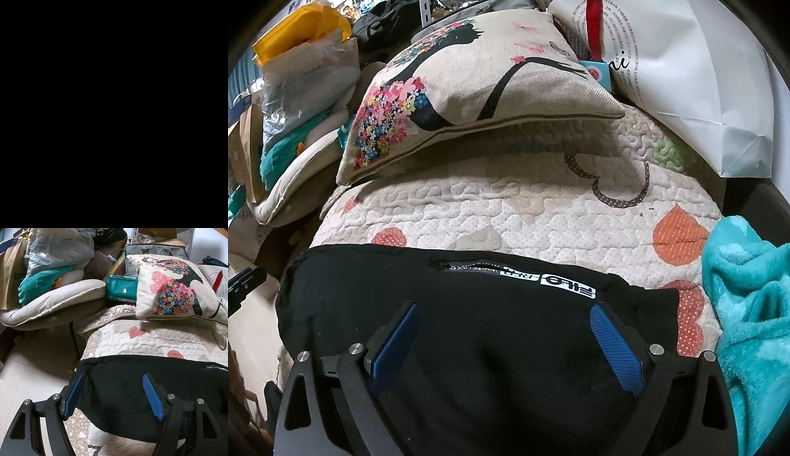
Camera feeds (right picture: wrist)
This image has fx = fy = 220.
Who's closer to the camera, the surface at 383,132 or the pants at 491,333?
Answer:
Pretty sure it's the pants at 491,333.
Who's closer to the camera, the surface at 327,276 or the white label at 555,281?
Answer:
Pretty sure it's the white label at 555,281.
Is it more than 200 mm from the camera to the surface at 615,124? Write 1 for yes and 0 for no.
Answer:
1
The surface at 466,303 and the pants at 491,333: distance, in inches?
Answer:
About 1.3 in, straight-line.
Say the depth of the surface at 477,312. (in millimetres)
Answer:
I'd estimate 155 mm.
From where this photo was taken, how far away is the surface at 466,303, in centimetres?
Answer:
16.1 cm or so.
